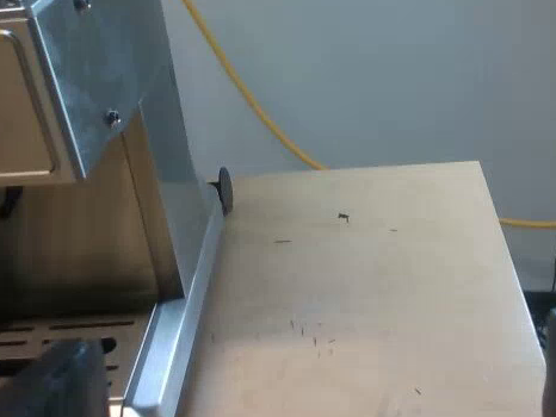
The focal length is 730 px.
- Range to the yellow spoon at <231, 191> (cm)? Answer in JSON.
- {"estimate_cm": null}
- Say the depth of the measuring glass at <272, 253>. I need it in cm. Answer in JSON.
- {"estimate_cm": null}
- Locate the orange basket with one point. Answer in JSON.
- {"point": null}
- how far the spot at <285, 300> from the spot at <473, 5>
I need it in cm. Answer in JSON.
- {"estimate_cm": 66.9}
